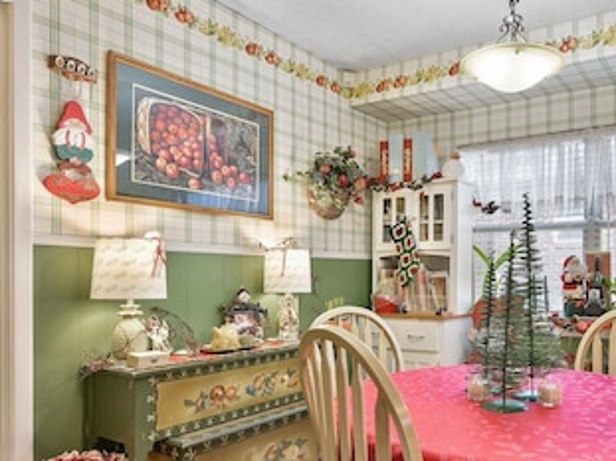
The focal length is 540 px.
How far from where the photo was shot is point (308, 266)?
307 cm

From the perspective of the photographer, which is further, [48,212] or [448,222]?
[448,222]

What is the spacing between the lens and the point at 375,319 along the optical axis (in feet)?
7.28

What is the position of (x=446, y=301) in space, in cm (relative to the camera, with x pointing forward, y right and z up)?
(348, 94, -48)

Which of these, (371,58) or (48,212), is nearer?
(48,212)

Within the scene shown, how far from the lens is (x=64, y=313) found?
2.48 metres

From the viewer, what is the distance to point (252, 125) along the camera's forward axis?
321 centimetres

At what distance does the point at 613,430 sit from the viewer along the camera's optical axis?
1148 millimetres

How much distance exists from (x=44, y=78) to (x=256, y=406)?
162cm

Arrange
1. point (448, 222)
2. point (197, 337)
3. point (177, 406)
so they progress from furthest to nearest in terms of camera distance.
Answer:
point (448, 222), point (197, 337), point (177, 406)

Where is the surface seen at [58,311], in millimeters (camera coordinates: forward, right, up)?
(2463, -964, -342)

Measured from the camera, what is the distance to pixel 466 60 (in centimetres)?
204

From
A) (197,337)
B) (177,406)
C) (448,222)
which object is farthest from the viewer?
(448,222)

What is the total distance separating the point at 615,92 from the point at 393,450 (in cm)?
288

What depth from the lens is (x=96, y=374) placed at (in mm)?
2461

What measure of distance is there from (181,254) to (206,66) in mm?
992

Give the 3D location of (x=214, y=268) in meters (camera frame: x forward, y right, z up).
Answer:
(2.98, -0.45, -0.21)

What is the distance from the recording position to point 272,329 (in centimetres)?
320

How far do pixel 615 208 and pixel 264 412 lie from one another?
7.76 ft

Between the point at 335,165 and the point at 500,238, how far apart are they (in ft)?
4.05

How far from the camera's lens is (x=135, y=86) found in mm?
2759

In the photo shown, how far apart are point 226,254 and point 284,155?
2.43 feet
